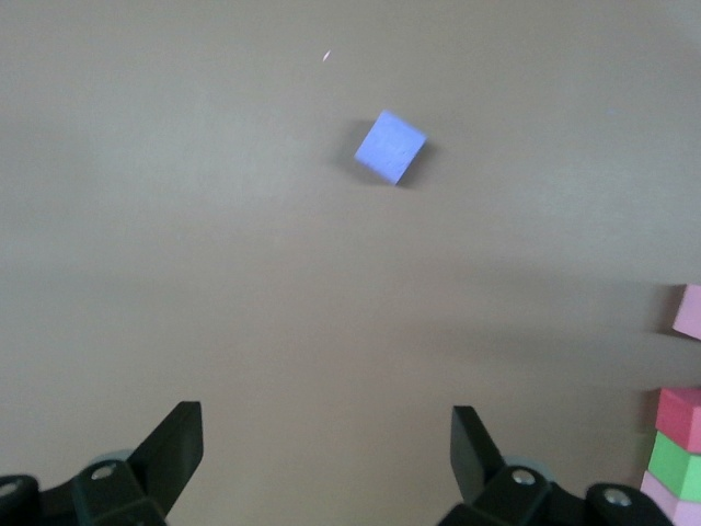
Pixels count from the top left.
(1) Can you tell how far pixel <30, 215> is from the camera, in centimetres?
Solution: That's 57.9 centimetres.
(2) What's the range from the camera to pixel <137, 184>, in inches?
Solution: Pixel <137, 184> sits about 22.3 inches away.
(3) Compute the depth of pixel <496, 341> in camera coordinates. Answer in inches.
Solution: Close to 22.6 inches.
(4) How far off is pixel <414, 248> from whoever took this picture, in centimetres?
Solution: Pixel <414, 248> sits about 56.3 centimetres away.
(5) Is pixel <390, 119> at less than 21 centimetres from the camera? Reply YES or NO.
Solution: NO
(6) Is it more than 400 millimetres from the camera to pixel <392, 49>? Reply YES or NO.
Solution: YES
